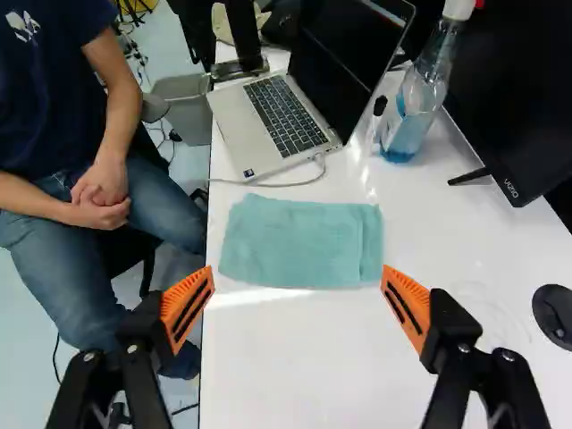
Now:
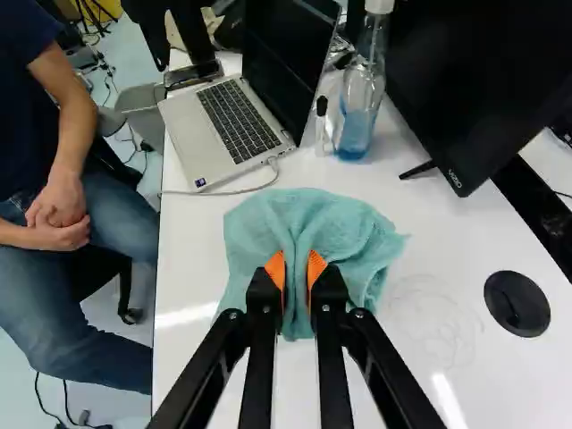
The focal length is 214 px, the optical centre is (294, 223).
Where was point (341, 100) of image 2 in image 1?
[401, 102]
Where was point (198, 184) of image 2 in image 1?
[247, 174]
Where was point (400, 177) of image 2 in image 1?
[449, 183]
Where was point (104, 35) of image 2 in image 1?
[138, 25]
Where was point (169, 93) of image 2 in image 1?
[216, 85]
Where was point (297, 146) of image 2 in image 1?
[343, 144]
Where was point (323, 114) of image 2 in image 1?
[379, 115]
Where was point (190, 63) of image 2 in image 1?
[237, 57]
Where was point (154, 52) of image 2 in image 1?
[190, 44]
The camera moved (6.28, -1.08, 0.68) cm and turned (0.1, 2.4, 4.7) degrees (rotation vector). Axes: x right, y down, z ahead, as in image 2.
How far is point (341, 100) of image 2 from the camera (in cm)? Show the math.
Same point in image 1: (401, 102)
Lens distortion: small
Corrected for the turn = (401, 102) rotated by (-0.1, -2.4, -4.7) degrees = (380, 97)
Shift in x = 380 - 341 = 39 px
Pixels from centre = 380 - 294 = 86 px
Depth = (focal length * move right - pixels from centre * move ahead) / shift = (214 * 6.28 - 86 * 0.68) / 39 = (1343.92 - 58.48) / 39 = 1285.44 / 39 = 33.0 cm
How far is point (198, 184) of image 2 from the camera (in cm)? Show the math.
Same point in image 1: (247, 174)
Lens distortion: small
Corrected for the turn = (247, 174) rotated by (-0.1, -2.4, -4.7) degrees = (234, 178)
Shift in x = 234 - 198 = 36 px
Pixels from centre = 234 - 294 = -60 px
Depth = (focal length * move right - pixels from centre * move ahead) / shift = (214 * 6.28 - (-60) * 0.68) / 36 = (1343.92 - (-40.8)) / 36 = 1384.72 / 36 = 38.5 cm
